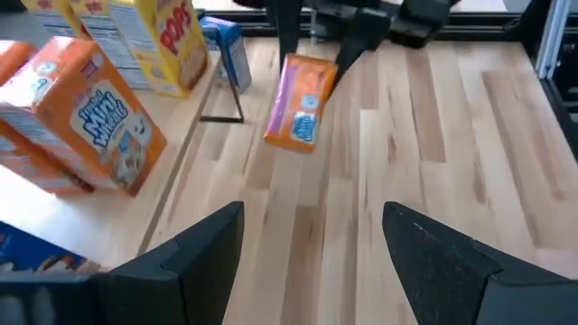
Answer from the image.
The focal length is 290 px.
Along the gripper's pointing axis, does a displacement of 3 centimeters leave the fingertips short of the plane level with the blue cereal box near x=29, y=254? Yes or no? yes
is the yellow box near x=69, y=25 on the left of the claw? Yes or no? yes
Does steering the gripper right carry it toward the blue cereal box near x=29, y=254? Yes or no? no
